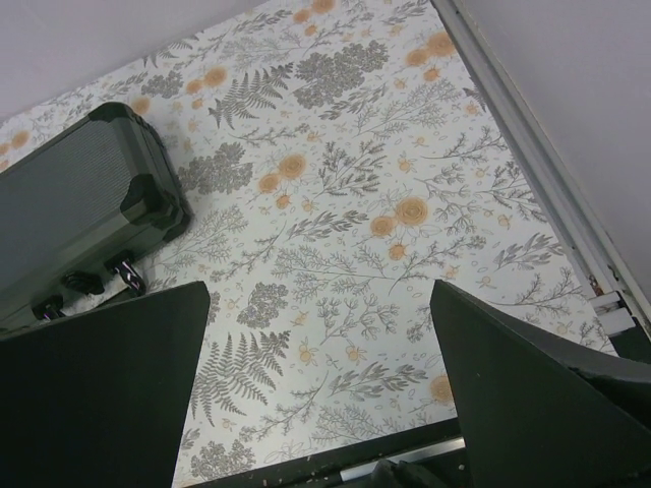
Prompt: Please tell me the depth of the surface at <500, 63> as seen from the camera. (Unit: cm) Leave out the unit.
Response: 53.1

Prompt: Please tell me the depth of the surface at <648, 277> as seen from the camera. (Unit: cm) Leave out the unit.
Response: 41.0

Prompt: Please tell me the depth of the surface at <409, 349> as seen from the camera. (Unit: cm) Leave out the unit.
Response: 44.7

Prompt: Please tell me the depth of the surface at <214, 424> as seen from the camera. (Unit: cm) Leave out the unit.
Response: 47.6

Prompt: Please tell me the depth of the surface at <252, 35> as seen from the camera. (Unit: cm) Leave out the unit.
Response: 67.2

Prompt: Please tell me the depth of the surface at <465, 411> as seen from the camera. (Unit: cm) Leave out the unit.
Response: 11.6

